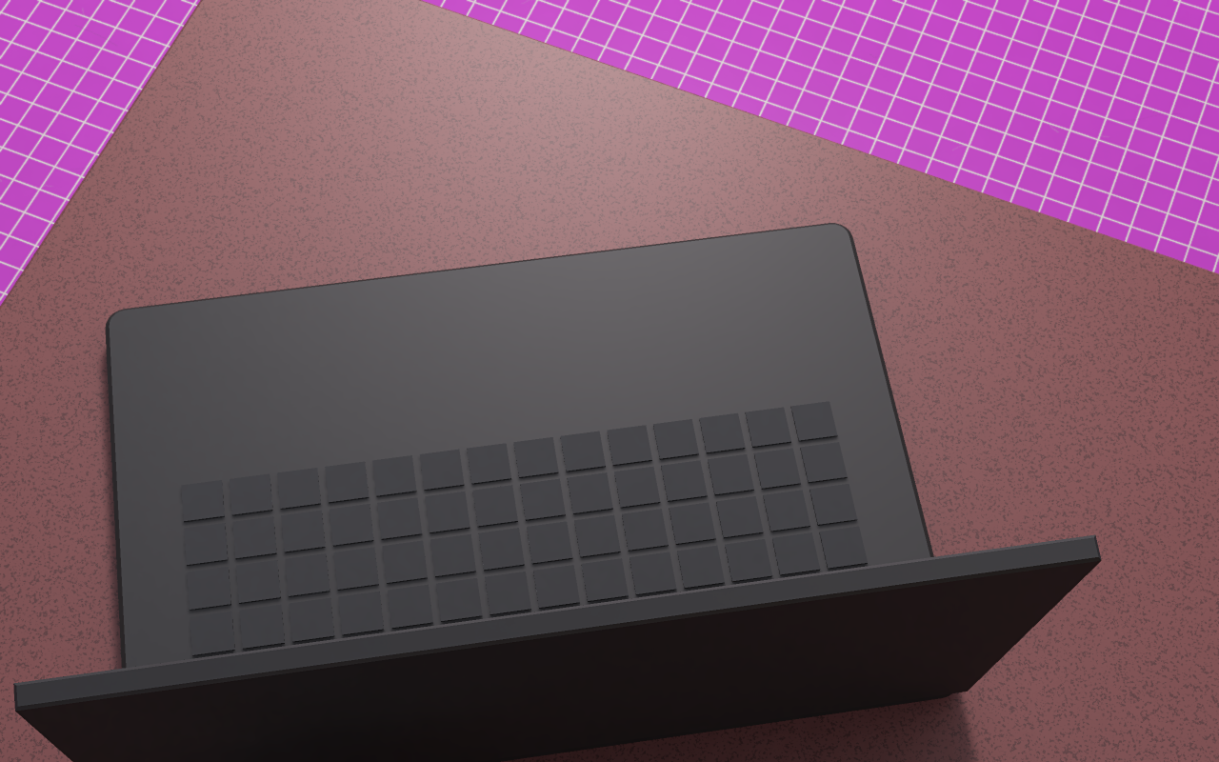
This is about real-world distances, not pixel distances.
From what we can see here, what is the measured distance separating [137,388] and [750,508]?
254mm

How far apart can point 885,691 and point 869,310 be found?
0.181 meters

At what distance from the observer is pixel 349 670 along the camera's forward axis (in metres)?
0.617

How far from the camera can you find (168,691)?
606mm

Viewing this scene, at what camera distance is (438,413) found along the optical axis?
34.03 inches

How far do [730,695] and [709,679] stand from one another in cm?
3.7

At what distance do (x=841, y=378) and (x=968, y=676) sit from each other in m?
0.148

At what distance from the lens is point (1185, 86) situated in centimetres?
181.0

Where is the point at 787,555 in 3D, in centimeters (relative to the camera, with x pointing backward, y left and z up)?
(-83.5, -7.0, -6.9)

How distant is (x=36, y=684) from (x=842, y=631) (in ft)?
0.806

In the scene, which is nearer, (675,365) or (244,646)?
(244,646)

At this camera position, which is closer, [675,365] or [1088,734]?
[1088,734]

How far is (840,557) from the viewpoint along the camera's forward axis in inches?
32.89

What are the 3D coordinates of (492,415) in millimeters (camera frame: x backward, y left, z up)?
(-865, 47, -14)

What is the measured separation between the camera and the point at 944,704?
0.820m

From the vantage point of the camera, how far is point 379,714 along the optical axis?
68.5 centimetres

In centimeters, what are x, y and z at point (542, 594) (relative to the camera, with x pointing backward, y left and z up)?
(-82.5, 2.6, -8.3)

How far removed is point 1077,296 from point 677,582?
22.4 cm

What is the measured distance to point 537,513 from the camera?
0.842m

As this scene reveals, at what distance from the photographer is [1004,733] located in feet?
2.673
